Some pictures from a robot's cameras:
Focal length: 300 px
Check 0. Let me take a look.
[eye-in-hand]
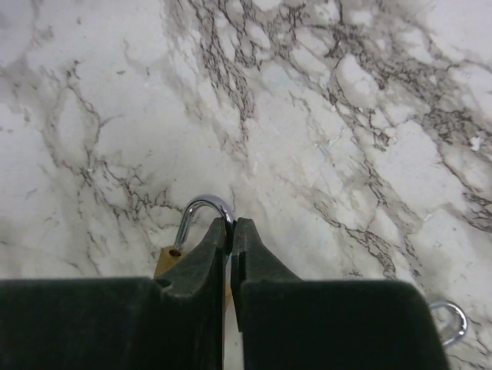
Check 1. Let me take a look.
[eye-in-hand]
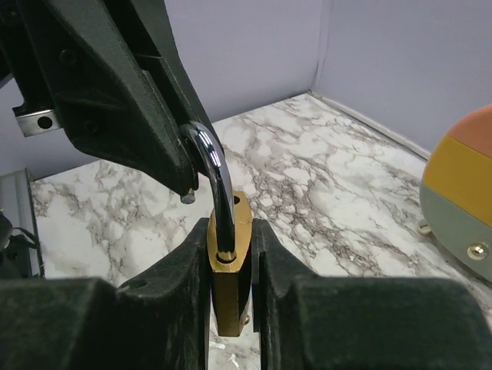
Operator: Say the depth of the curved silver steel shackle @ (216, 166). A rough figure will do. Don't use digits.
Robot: ninety-nine millimetres
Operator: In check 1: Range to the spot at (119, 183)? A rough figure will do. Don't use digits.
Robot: five hundred eighty millimetres
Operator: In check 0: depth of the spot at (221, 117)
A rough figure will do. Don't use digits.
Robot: two hundred three millimetres
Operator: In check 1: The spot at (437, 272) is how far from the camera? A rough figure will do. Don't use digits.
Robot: four hundred thirty-six millimetres
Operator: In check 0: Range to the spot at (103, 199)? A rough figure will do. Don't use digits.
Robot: two hundred millimetres
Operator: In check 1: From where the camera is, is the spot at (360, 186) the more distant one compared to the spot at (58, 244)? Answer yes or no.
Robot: yes
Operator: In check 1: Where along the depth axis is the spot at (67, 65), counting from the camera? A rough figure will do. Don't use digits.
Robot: one hundred twenty-four millimetres
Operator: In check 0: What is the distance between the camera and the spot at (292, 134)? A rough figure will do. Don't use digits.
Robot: one hundred ninety-eight millimetres
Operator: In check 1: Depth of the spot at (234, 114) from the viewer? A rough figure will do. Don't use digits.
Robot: eight hundred nine millimetres
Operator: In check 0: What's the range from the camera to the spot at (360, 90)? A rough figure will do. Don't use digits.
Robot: two hundred millimetres
